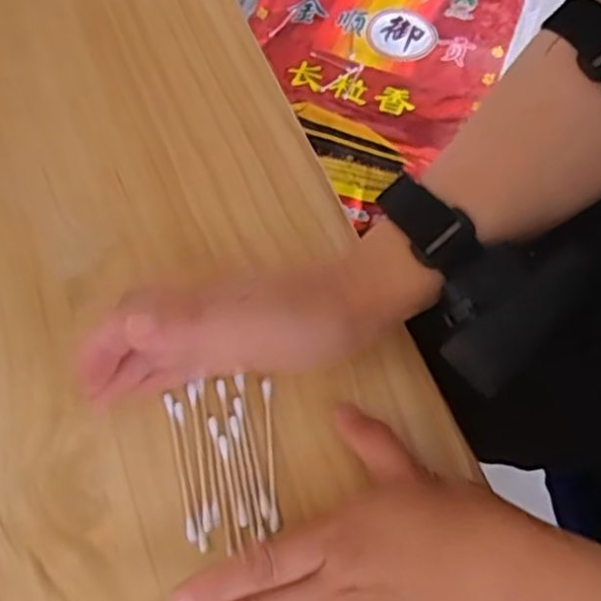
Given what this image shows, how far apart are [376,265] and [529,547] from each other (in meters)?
0.123

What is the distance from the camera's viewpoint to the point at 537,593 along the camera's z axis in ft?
0.847

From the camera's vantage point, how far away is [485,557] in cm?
27.2

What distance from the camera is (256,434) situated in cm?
35.7

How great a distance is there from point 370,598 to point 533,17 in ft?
3.505

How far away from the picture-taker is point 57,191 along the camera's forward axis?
1.367 ft

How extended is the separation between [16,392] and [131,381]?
0.071m

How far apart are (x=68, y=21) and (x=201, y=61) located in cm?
10.6

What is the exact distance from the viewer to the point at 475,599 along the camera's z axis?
268 millimetres

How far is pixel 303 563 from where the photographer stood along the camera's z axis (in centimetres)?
31.2

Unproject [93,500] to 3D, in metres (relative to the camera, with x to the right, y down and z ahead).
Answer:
(-0.102, 0.094, 0.351)

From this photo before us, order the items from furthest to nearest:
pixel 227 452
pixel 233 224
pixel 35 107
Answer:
pixel 35 107 > pixel 233 224 > pixel 227 452

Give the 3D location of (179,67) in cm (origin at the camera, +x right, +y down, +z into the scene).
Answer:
(-8.4, -16.3, 45.6)

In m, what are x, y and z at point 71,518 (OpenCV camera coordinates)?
(-0.112, 0.103, 0.349)

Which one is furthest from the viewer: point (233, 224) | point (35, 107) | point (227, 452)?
point (35, 107)

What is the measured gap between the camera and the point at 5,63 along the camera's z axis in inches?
17.92

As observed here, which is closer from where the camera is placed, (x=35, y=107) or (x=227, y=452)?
(x=227, y=452)

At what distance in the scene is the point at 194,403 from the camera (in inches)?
14.26

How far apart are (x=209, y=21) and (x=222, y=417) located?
0.934ft

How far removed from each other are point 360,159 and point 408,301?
0.722 metres

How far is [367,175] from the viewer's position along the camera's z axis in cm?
99.5
